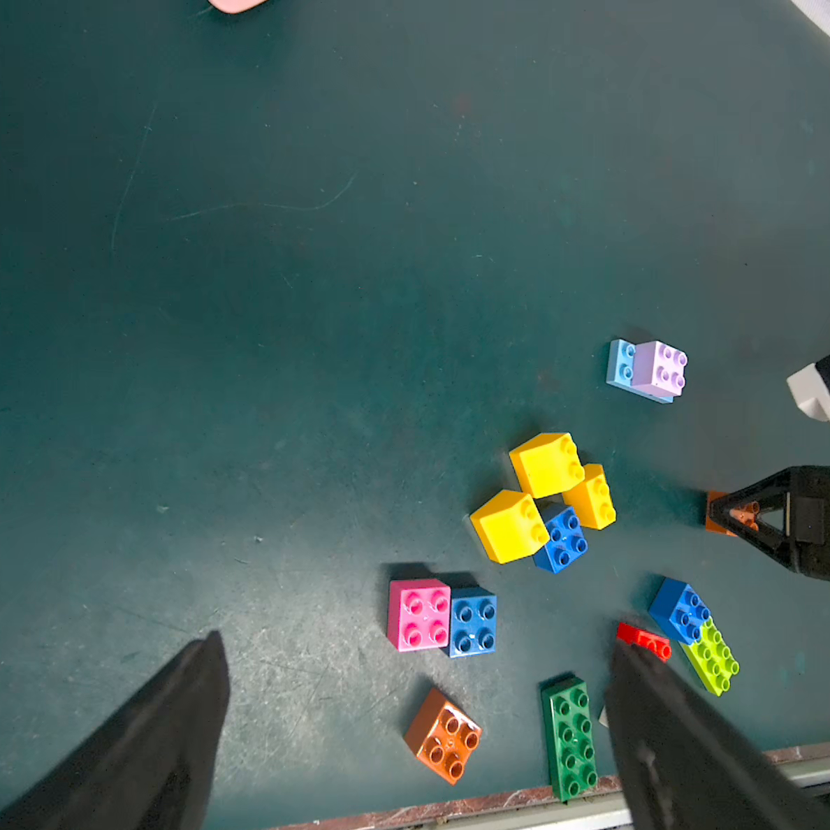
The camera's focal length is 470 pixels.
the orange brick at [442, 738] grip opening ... 37 millimetres.
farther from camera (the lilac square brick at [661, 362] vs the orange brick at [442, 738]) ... The lilac square brick.
